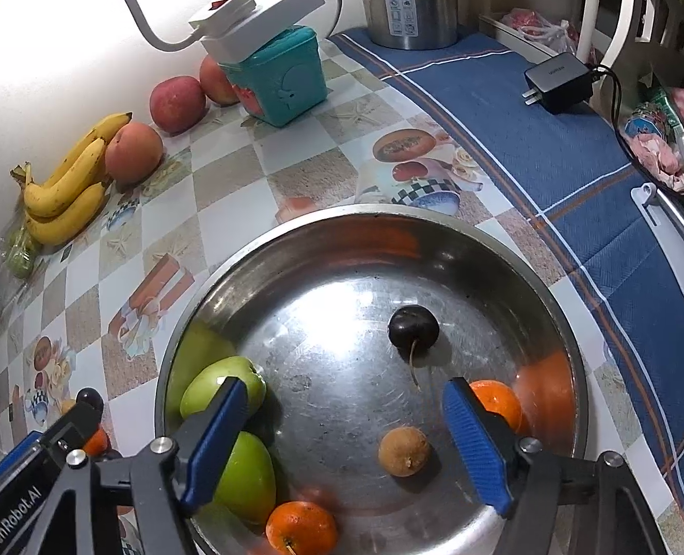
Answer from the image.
- depth of the orange @ <301, 531>
(Unit: mm)
- 116 millimetres.
- More than 130 millimetres between the camera and the steel bowl @ <451, 249>?
- Yes.
- If I'm looking through this camera, how far away is the dark stemmed plum @ <414, 331> (mm)?
- 157 millimetres.
- Point <212, 225> — depth (mm)?
- 241 millimetres.
- Taking 70 millimetres as the threshold, is the small brown fruit @ <402, 451> beyond it from the camera?
- Yes.
